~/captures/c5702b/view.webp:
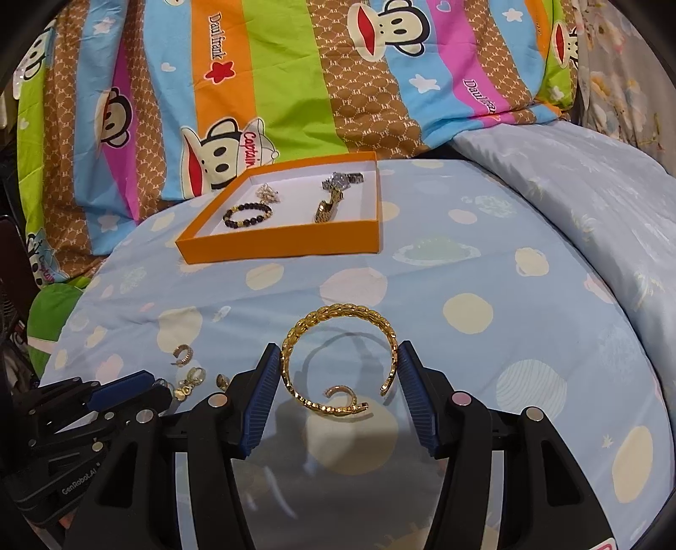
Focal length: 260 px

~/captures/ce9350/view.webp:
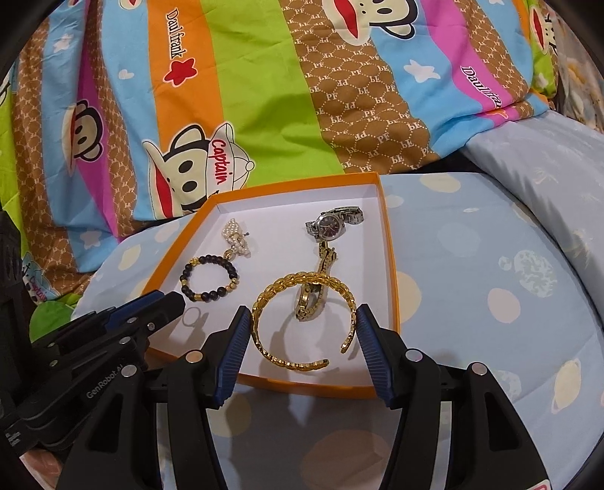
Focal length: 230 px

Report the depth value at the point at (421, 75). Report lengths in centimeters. 27.3
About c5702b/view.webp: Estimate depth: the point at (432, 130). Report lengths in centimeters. 38.2
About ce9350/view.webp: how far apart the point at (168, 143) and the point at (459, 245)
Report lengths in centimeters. 44.4
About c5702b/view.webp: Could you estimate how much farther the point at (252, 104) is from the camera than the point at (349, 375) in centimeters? 27.2
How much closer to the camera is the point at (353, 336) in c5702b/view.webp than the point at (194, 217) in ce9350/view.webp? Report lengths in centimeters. 9.1
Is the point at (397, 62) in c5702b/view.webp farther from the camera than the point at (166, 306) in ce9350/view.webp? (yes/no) Yes
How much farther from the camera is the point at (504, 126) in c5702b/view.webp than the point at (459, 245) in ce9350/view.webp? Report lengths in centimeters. 21.2
